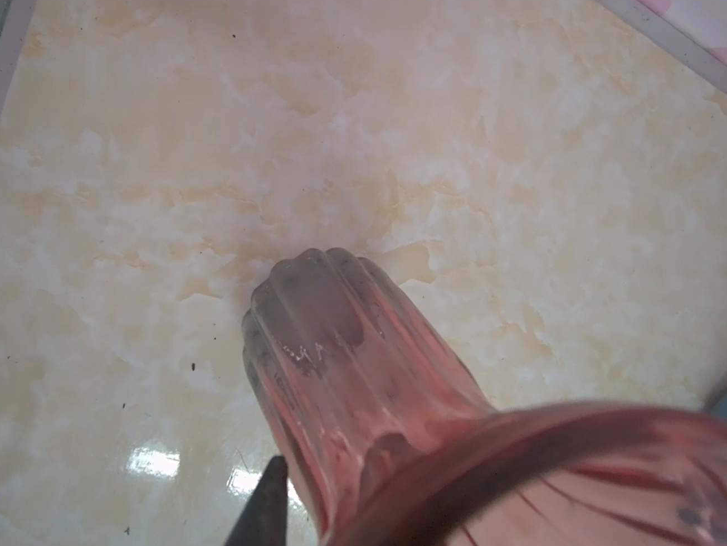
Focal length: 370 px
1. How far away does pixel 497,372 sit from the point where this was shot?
31.0 centimeters.
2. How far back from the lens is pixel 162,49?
21.1 centimeters.
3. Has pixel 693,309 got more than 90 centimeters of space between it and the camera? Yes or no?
No.
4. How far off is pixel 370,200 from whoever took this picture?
26.0 centimeters.
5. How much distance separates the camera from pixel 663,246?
34.3 centimeters.
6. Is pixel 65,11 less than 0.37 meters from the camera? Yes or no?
Yes.
